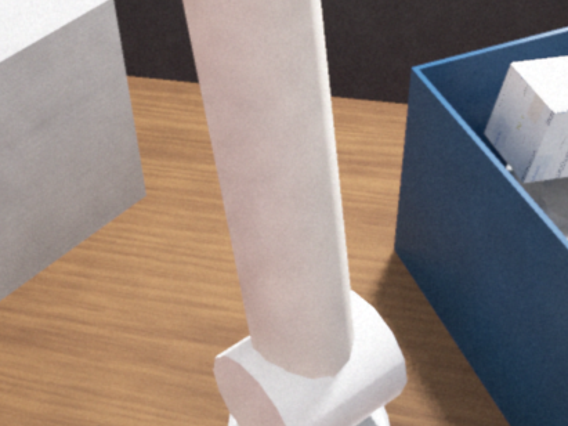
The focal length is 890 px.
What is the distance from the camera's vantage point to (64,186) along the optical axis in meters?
0.89

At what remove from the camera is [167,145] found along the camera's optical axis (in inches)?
41.75

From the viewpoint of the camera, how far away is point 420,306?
876 mm

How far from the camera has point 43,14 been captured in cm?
80.7

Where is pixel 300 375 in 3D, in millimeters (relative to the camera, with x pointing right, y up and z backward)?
(12, -116, -641)

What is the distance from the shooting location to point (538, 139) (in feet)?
2.43

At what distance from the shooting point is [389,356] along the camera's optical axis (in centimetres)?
67.2

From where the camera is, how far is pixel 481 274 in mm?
756

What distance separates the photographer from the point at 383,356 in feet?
2.20

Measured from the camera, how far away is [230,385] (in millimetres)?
683
